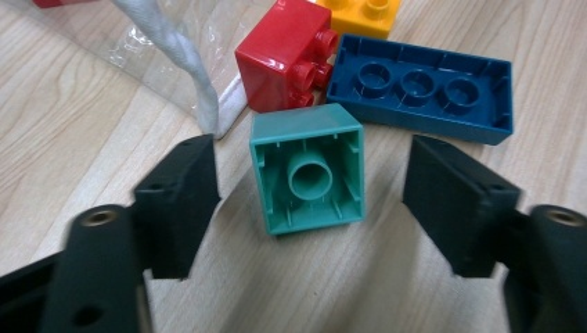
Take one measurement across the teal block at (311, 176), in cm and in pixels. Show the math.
True span: about 3.9 cm
Opposite edges: (302, 108), (318, 226)
Apparent span = sqrt((318 - 302)^2 + (226 - 108)^2) = 119 px
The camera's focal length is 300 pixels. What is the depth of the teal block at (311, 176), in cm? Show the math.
Distance from the camera = focal length * true span / apparent span = 300 * 3.9 / 119 = 9.8 cm
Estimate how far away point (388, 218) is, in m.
0.10
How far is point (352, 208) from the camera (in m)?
0.10
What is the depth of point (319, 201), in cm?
9.9
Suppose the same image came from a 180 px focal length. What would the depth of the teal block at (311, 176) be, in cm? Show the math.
Distance from the camera = focal length * true span / apparent span = 180 * 3.9 / 119 = 5.9 cm
